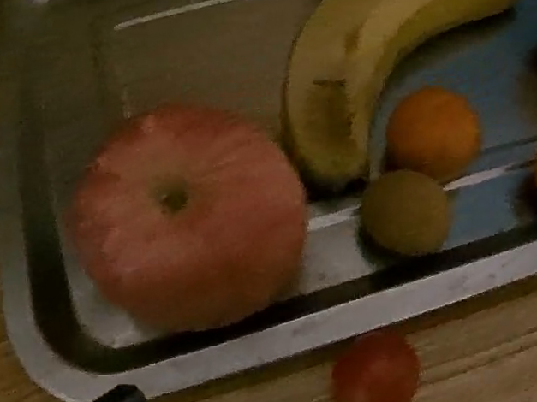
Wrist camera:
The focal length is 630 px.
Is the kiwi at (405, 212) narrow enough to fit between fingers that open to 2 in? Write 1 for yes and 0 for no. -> 1
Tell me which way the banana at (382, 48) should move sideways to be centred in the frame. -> Left.
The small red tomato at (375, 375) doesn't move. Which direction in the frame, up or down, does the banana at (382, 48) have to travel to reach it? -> Down.
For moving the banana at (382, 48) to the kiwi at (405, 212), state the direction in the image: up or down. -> Down.
